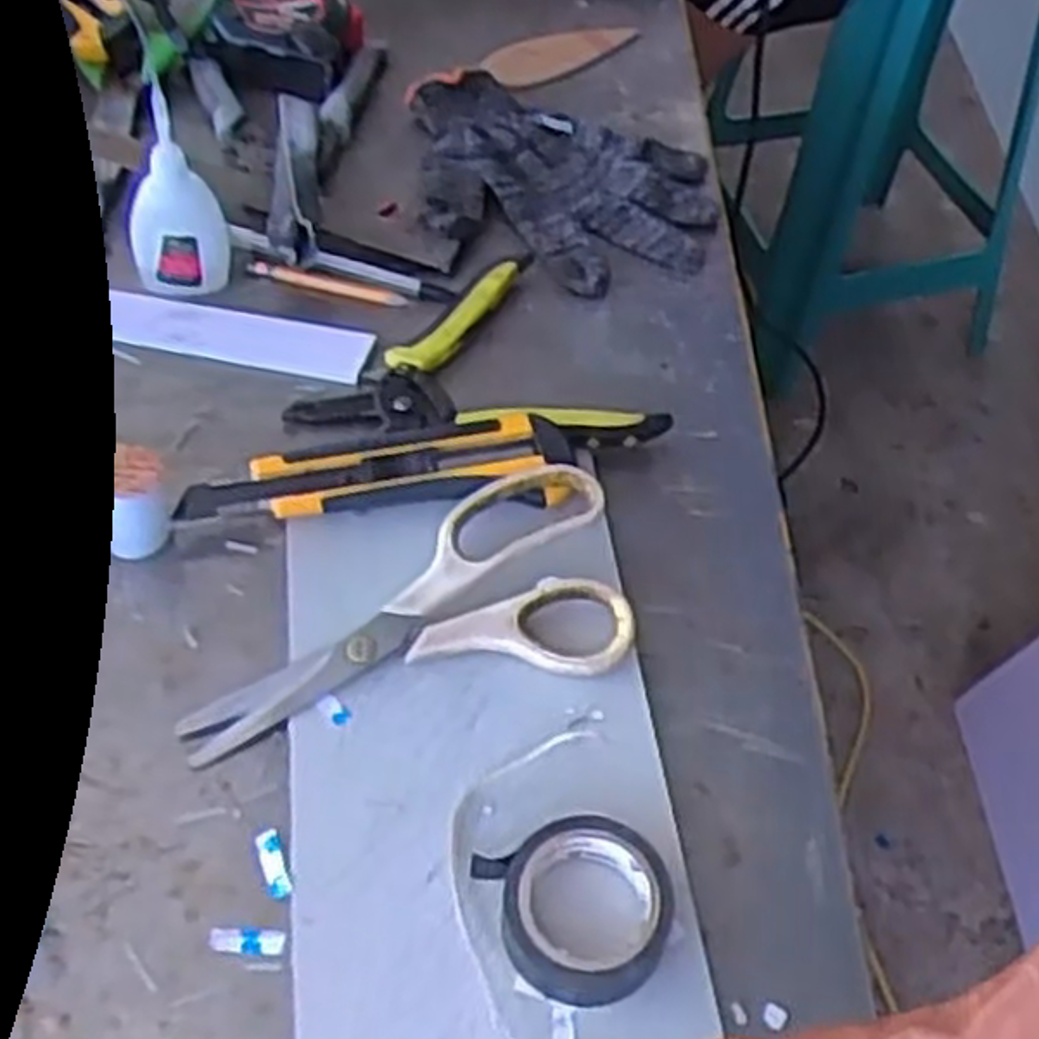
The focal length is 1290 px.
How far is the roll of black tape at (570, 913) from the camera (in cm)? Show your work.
Edge pixels: (549, 823), (620, 1000)
Physical span parallel to the image plane ≈ 6.6 cm
Span in the image = √((620 − 549)² + (1000 − 823)²) = 191 px
Depth = focal length × physical span / span in the image = 1290 × 6.6 / 191 = 44.6 cm
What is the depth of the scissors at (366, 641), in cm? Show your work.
Edge pixels: (185, 745), (584, 472)
Physical span parallel to the image plane ≈ 19.5 cm
Span in the image = √((584 − 185)² + (745 − 472)²) = 483 px
Depth = focal length × physical span / span in the image = 1290 × 19.5 / 483 = 52.1 cm
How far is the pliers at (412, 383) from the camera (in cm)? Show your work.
Edge pixels: (291, 403), (671, 425)
Physical span parallel to the image plane ≈ 18.1 cm
Span in the image = √((671 − 291)² + (425 − 403)²) = 381 px
Depth = focal length × physical span / span in the image = 1290 × 18.1 / 381 = 61.3 cm
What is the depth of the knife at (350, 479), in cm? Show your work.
Edge pixels: (174, 521), (563, 441)
Physical span parallel to the image plane ≈ 17.4 cm
Span in the image = √((563 − 174)² + (521 − 441)²) = 397 px
Depth = focal length × physical span / span in the image = 1290 × 17.4 / 397 = 56.5 cm
